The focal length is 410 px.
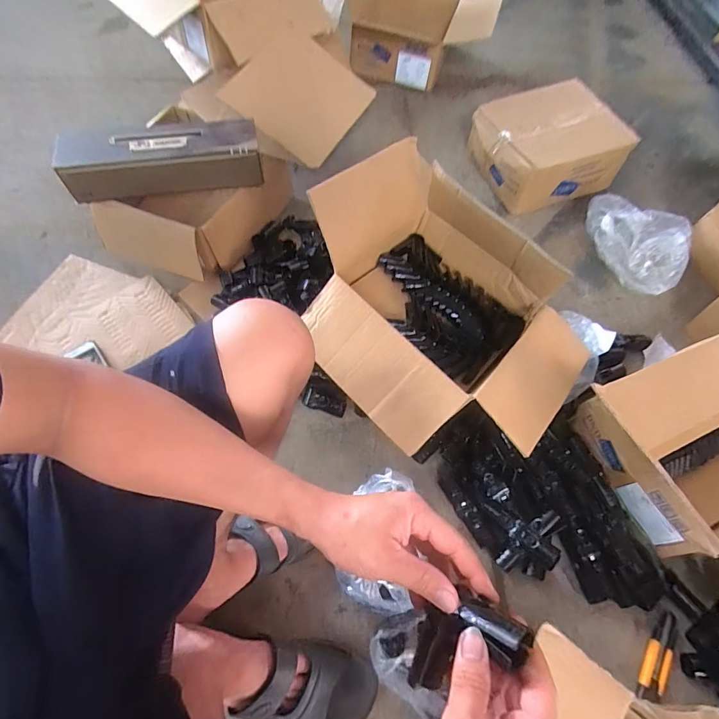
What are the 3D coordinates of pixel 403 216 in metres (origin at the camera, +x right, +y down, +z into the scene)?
(0.084, -0.275, 0.779)

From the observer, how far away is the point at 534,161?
1.002 metres

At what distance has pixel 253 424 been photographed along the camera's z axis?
1.444 feet

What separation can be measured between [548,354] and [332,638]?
0.596 meters

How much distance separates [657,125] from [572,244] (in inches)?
29.57

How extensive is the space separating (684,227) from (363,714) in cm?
116.1

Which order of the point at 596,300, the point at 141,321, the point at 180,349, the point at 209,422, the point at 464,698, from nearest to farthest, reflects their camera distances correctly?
the point at 464,698 → the point at 209,422 → the point at 180,349 → the point at 141,321 → the point at 596,300

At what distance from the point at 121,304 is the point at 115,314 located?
30mm

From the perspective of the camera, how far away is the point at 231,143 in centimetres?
84.6

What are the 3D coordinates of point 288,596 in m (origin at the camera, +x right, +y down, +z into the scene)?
(-0.117, 0.390, 0.668)

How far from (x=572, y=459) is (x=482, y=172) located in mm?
861

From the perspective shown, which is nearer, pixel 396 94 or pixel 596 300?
pixel 596 300

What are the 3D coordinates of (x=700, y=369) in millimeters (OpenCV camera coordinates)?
(647, 19, 769)

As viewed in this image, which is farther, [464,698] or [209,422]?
[209,422]

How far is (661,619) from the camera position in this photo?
2.179 feet

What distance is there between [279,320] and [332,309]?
26.2 centimetres

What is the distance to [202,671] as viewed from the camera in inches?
19.27

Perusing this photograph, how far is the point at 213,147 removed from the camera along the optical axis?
0.846 metres

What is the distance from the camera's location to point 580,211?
1.093m

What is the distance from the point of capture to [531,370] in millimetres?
711

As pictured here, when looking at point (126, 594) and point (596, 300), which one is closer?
point (126, 594)

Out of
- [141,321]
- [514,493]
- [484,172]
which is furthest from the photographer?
[484,172]

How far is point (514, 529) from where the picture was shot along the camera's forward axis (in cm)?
67.7
